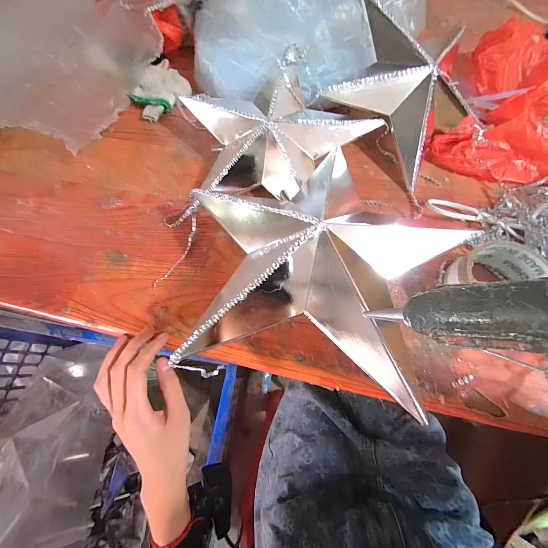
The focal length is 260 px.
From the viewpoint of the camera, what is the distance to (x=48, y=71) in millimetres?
358

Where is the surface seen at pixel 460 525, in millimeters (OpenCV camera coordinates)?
(216, 292, 300)

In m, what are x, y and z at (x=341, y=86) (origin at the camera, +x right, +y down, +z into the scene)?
(0.080, -0.222, 0.306)

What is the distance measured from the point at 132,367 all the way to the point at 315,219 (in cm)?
21.0

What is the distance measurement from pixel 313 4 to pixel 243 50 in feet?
0.37

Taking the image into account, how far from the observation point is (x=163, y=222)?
32.0 centimetres

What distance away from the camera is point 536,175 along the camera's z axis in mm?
335

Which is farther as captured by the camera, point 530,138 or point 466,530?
point 530,138

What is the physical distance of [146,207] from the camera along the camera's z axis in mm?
331

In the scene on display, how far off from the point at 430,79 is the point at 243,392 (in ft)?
2.98

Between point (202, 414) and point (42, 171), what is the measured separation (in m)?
0.71

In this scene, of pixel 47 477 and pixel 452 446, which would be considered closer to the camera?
pixel 47 477

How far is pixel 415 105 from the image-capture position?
322mm

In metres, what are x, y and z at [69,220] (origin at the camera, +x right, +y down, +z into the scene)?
(-0.258, -0.067, 0.326)

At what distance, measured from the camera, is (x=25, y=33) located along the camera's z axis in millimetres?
386

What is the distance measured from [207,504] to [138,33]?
669mm

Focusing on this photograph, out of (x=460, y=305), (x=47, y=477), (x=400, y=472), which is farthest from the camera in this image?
(x=47, y=477)

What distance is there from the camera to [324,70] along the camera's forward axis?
357mm

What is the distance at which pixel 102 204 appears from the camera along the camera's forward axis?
33.3cm

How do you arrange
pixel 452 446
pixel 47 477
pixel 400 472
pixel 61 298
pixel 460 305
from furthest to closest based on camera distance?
pixel 452 446 → pixel 47 477 → pixel 400 472 → pixel 61 298 → pixel 460 305

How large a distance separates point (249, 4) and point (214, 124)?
191 millimetres

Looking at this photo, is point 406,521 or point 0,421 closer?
point 406,521

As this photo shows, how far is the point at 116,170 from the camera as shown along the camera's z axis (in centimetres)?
35.7
